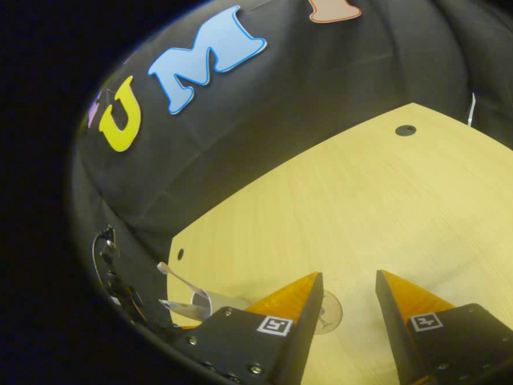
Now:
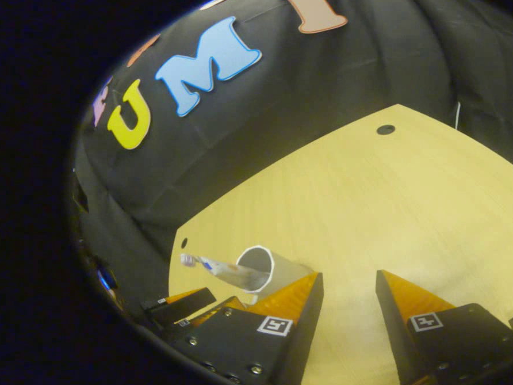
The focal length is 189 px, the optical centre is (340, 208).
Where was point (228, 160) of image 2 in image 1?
[227, 163]
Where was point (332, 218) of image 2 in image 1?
[353, 234]
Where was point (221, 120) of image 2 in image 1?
[218, 117]
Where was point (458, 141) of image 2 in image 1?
[480, 142]
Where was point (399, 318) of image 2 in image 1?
on the gripper
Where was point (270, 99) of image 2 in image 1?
[274, 93]
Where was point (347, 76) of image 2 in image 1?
[360, 71]
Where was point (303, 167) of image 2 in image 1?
[312, 170]
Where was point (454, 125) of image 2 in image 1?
[469, 125]
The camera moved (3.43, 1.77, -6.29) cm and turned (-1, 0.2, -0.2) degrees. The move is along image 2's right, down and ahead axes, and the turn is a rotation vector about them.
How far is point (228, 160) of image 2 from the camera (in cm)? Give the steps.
Same point in image 1: (227, 163)
Lens distortion: too large to triangulate
Depth ~ 55.5 cm
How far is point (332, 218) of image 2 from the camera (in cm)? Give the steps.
Same point in image 1: (353, 234)
Lens distortion: small
With the camera's turn undone = (353, 234) rotated by (1, -0.2, 0.2) degrees = (352, 231)
Shift in x = 352 - 332 = 20 px
Pixels from centre = 352 - 340 = 12 px
Depth = (focal length * move right - pixels from centre * move ahead) / shift = (189 * 3.43 - 12 * (-6.29)) / 20 = (648.27 - (-75.48)) / 20 = 723.75 / 20 = 36.2 cm
